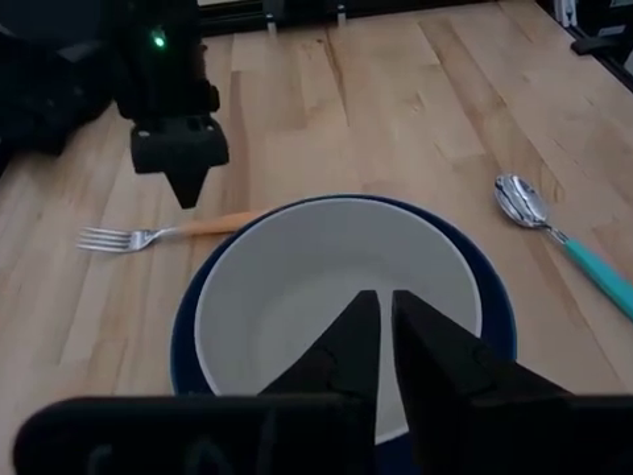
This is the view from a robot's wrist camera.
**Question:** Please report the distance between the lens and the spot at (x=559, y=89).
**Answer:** Roughly 18.9 inches

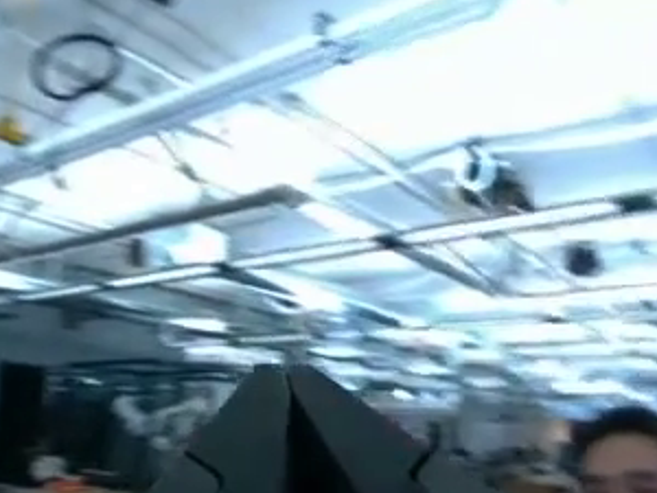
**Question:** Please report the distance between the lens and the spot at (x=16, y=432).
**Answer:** Roughly 155.9 inches

